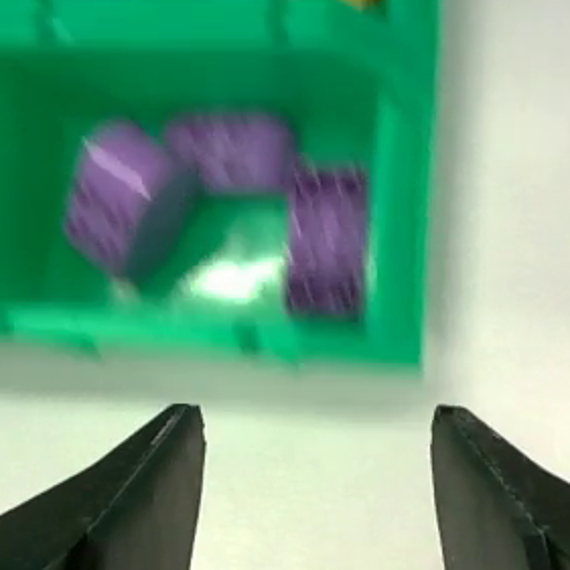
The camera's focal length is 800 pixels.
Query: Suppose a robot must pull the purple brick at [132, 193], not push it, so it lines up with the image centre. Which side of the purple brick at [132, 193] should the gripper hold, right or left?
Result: right
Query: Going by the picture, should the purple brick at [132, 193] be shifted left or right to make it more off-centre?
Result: left
